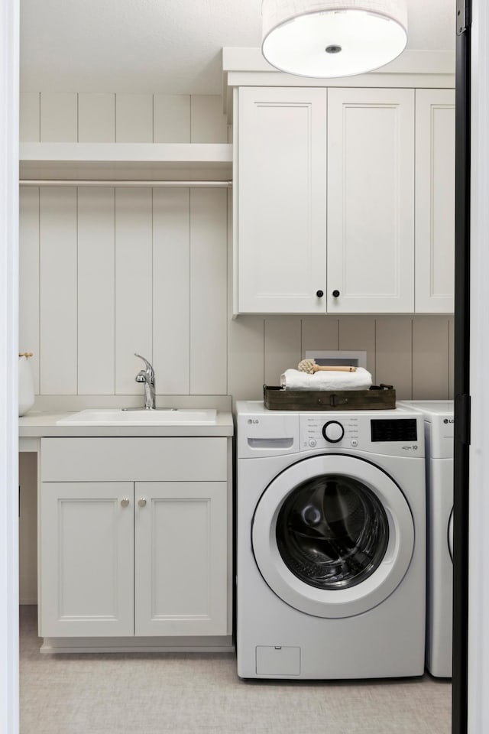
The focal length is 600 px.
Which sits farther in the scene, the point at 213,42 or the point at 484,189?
the point at 213,42

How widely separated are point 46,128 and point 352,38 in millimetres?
1718

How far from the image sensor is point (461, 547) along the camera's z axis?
115 centimetres

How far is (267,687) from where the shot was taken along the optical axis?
2191 mm

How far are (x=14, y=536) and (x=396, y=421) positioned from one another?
1.53 meters

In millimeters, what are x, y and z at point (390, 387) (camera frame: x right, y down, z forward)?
(601, 84, 2463)

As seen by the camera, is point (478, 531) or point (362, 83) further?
point (362, 83)

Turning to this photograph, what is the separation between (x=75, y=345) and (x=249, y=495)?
4.08 ft

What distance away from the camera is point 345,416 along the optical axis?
220 cm

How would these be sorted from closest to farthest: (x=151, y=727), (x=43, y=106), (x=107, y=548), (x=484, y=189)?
(x=484, y=189)
(x=151, y=727)
(x=107, y=548)
(x=43, y=106)

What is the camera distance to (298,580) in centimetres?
218

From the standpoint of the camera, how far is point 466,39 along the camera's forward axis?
1.13 m

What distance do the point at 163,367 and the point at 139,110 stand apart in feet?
4.07

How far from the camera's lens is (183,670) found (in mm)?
2309

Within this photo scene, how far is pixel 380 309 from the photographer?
2.53 m

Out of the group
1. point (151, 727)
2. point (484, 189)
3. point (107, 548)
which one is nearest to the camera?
point (484, 189)

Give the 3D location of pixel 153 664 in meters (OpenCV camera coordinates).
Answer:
(-0.36, 1.17, 2.36)

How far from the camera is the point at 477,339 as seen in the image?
1.07 metres

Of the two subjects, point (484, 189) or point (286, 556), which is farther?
point (286, 556)

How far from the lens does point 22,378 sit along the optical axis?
2578 millimetres

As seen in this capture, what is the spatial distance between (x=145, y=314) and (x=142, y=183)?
612mm

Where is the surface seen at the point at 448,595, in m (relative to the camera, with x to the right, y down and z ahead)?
(0.74, 0.83, 2.17)

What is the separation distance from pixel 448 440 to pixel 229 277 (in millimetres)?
1299
